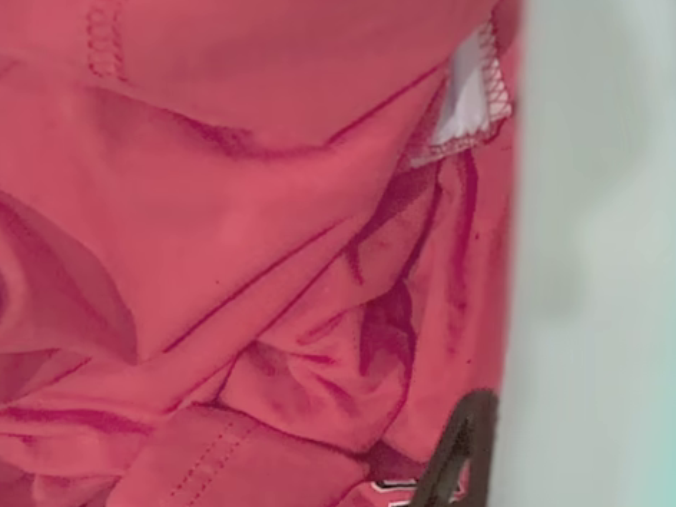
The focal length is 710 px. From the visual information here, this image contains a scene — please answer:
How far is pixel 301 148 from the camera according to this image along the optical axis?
148 millimetres

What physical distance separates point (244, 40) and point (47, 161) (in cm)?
5.7

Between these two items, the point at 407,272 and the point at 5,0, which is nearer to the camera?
the point at 5,0

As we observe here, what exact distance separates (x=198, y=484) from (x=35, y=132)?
0.085m

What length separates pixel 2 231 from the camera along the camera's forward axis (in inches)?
6.64

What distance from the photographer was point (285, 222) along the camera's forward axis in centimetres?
15.3

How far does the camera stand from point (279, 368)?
7.19 inches

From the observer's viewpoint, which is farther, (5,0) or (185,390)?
(185,390)

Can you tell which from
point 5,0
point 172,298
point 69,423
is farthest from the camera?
point 69,423

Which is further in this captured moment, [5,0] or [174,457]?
[174,457]

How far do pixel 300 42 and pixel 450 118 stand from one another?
0.143 feet

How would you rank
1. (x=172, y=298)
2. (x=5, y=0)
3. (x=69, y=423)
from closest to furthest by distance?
1. (x=5, y=0)
2. (x=172, y=298)
3. (x=69, y=423)

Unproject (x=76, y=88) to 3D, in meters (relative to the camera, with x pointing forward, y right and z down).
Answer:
(0.152, -0.049, -0.031)

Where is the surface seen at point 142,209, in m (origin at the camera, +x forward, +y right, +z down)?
(0.158, -0.039, -0.009)

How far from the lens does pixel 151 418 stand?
189 mm

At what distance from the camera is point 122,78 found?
0.135 m

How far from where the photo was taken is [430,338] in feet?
0.579

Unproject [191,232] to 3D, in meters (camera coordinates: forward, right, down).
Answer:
(0.158, -0.029, -0.004)

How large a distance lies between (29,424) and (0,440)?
1.1cm

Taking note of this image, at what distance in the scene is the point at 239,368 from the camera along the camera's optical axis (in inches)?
7.20

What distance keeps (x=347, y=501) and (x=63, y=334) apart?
0.077 meters

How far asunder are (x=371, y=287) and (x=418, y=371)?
2.6 cm

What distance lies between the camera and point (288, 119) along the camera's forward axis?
0.461 ft
